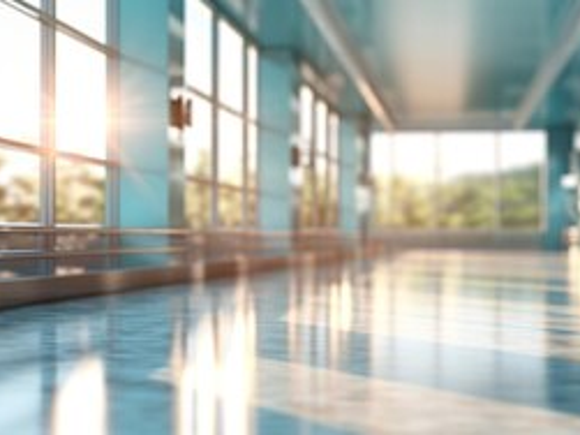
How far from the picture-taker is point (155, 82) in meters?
16.3

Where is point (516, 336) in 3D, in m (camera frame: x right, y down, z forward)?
(1.46, 0.77, 8.09)

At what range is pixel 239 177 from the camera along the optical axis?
24019 mm

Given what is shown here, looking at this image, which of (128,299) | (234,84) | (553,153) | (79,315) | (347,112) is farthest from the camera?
(553,153)

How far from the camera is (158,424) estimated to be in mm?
4151

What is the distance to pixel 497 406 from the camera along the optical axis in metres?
4.77

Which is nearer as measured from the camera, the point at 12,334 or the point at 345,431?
the point at 345,431

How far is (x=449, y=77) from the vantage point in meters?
32.4

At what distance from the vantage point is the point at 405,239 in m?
50.3

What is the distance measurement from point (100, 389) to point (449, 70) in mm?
26501

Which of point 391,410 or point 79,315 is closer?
point 391,410

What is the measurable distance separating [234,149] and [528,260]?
33.4ft

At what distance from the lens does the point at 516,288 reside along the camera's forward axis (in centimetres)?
1544

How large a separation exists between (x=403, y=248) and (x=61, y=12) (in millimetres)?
35734

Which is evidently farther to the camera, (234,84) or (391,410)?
(234,84)

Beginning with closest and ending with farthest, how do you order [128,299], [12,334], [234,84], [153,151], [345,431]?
[345,431] → [12,334] → [128,299] → [153,151] → [234,84]

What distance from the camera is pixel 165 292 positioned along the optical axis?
46.3ft

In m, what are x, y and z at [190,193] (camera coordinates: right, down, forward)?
(-1.69, -0.41, 20.62)

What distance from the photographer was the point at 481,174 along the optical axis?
49497mm

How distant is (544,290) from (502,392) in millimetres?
9901

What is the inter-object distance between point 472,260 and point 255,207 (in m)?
6.88

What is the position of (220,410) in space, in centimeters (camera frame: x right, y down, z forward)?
(-26, 72, 450)

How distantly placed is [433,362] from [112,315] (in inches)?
164
